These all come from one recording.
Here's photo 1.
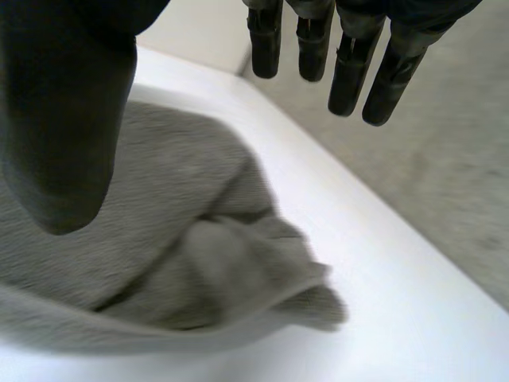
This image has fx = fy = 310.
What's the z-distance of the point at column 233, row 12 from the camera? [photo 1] 0.85 meters
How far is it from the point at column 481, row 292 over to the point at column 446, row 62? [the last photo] 0.42 meters
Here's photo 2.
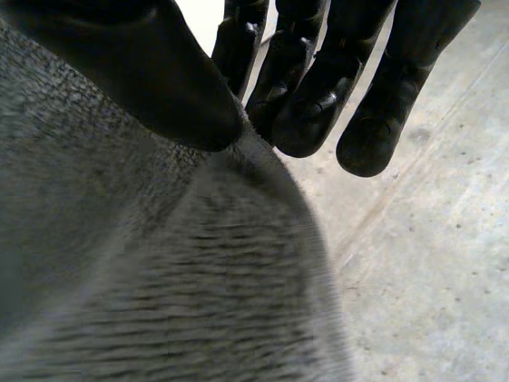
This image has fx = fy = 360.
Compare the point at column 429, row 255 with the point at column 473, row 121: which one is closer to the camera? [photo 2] the point at column 429, row 255
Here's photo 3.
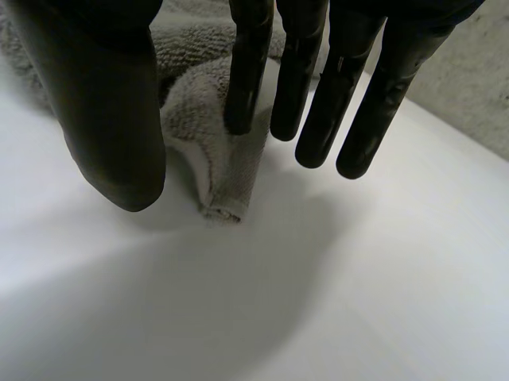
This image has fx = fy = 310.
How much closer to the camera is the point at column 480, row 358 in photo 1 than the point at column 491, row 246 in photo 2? 0.18 meters
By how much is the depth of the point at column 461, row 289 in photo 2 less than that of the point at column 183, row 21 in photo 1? 0.25 meters
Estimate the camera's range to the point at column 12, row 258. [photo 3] 0.20 meters
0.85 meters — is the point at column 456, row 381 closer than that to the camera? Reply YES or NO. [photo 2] YES
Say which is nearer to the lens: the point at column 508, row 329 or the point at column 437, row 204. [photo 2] the point at column 508, row 329
